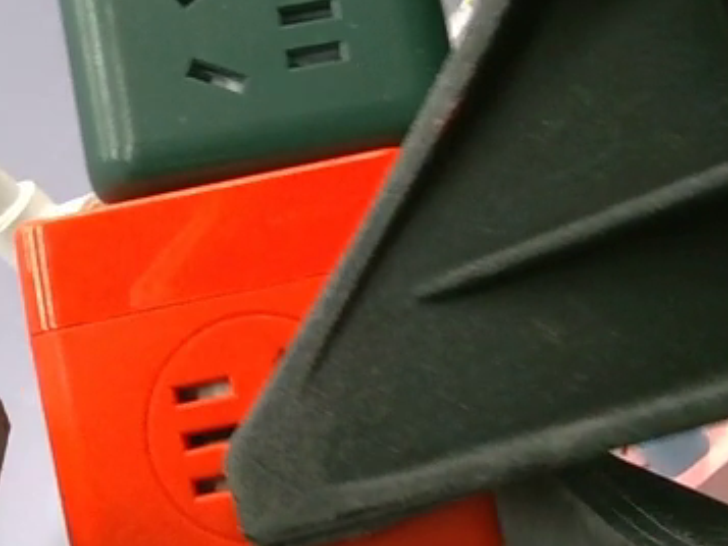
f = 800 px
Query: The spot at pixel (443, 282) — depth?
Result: 98 mm
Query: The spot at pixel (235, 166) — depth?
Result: 114 mm
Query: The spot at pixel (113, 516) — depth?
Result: 102 mm
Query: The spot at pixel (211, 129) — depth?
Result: 112 mm
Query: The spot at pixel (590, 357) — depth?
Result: 95 mm
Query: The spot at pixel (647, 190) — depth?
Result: 98 mm
